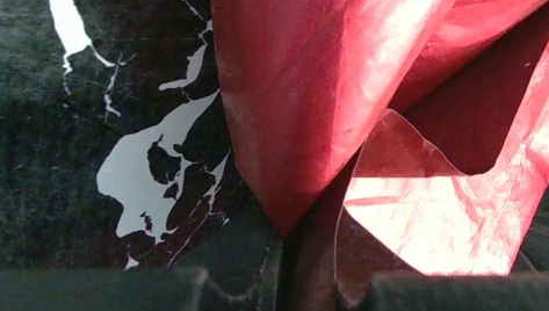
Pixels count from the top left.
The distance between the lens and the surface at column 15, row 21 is 7.9 cm.
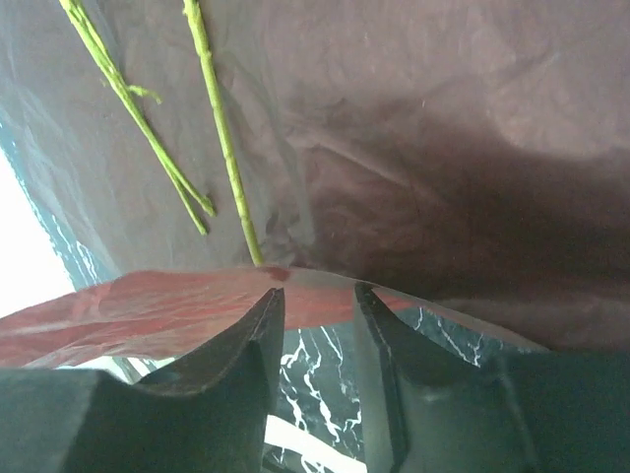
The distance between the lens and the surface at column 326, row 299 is 22.6 cm.
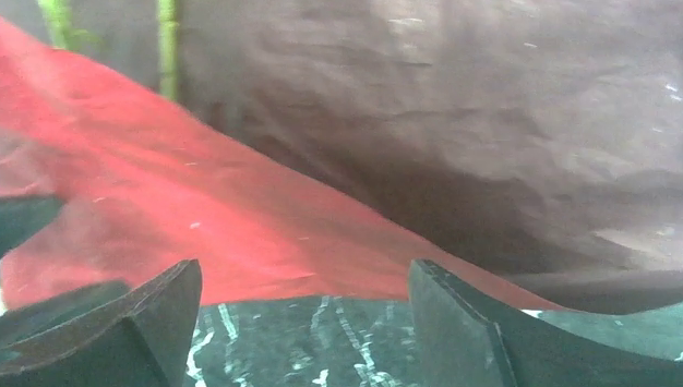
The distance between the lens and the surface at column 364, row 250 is 22.7 cm.
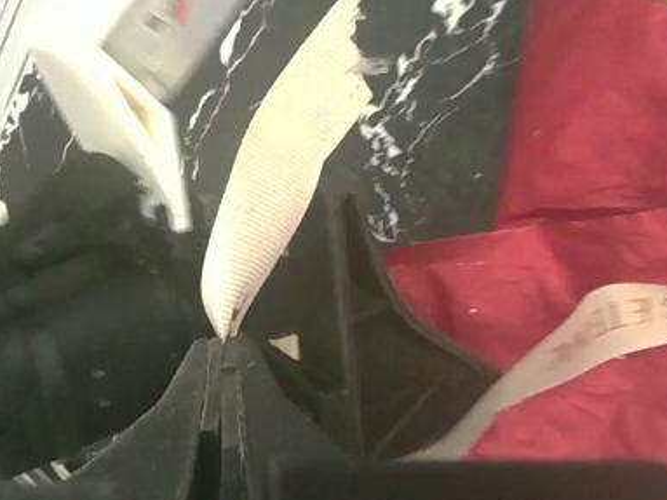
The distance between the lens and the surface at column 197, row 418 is 9.6 cm.
